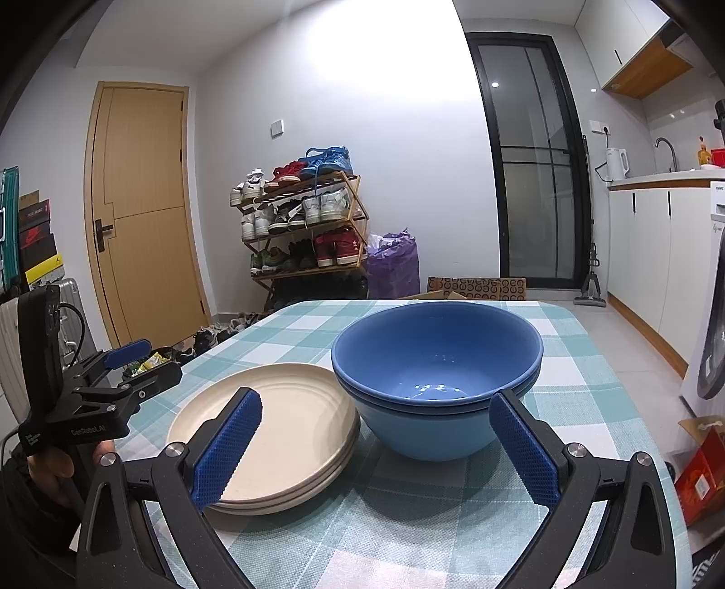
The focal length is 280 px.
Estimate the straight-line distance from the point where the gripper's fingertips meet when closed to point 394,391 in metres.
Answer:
0.15

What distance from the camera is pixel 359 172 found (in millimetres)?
1323

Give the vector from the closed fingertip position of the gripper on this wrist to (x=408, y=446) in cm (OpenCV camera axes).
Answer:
(2.1, 5.3, 4.3)

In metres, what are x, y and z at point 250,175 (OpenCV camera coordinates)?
(-0.667, -0.743, 1.248)

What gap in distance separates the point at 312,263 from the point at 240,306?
1.04 metres

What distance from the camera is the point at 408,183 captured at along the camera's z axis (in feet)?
4.14

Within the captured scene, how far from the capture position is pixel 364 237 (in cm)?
139.9

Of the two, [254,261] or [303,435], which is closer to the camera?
[303,435]

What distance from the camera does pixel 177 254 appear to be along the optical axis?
1.72 meters

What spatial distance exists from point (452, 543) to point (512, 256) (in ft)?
6.56

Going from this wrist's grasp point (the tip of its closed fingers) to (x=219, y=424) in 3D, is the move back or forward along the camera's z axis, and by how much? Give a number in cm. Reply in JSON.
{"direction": "back", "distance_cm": 5.1}

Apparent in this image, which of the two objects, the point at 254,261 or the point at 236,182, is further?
the point at 236,182

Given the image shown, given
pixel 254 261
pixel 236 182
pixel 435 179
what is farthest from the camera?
pixel 236 182

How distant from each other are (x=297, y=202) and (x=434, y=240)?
72.3 cm

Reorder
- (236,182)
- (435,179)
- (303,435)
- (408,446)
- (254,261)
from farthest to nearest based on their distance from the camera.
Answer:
(236,182) > (254,261) > (435,179) > (303,435) > (408,446)

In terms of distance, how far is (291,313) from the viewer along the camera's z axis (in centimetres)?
66.5

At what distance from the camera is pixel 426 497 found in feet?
0.58

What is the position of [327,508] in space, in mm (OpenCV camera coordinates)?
(-37, 150, 174)

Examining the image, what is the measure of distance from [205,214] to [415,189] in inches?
65.80

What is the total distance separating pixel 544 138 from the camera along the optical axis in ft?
4.56

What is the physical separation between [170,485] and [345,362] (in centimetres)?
18.2

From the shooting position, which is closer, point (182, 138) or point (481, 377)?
point (481, 377)

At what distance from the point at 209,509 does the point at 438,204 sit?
1369mm

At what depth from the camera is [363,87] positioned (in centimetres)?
113.0

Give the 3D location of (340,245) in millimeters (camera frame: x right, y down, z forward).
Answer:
(-159, -309, 1223)

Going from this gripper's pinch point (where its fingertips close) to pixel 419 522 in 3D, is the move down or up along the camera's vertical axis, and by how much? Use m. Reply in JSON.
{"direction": "down", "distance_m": 0.112}

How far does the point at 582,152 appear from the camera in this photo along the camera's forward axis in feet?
4.21
